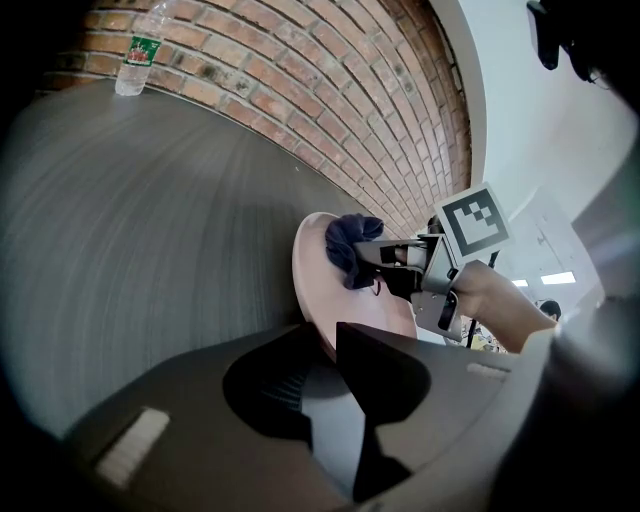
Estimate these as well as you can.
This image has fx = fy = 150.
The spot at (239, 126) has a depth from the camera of 11.6 in.
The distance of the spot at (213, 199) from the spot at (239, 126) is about 13.0 in.
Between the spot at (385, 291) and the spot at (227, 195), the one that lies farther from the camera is the spot at (385, 291).
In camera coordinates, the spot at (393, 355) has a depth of 2.1 in.
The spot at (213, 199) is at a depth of 5.4 in.
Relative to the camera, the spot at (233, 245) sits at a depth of 5.0 in.
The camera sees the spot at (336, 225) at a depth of 9.0 in.
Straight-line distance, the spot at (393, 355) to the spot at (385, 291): 8.9 in.
